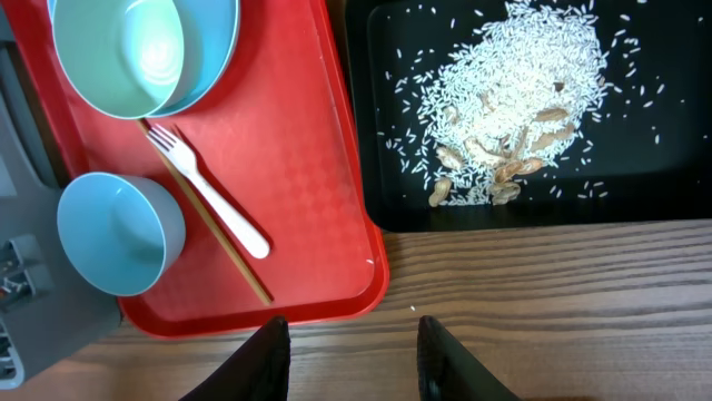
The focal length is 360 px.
<question>Checking alignment with the chopstick: does the arm go left or right? Reply in plain English.</question>
<answer>From what I can see, left.</answer>
<question>Given the gripper's current pointing direction, how far ahead of the fingertips is the black tray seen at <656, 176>, in centimetres? Reply in plain English.</question>
<answer>Close to 18.0 centimetres.</answer>
<question>How far across, left or right, is the bowl seen at <119, 216> from the jaws, in centimetres? Reply in plain English.</question>
<answer>24.4 centimetres to the left, more or less.</answer>
<question>what is distance of the chopstick to the camera
(in centimetres) Reply in plain English.</question>
<answer>35.2 centimetres from the camera.</answer>
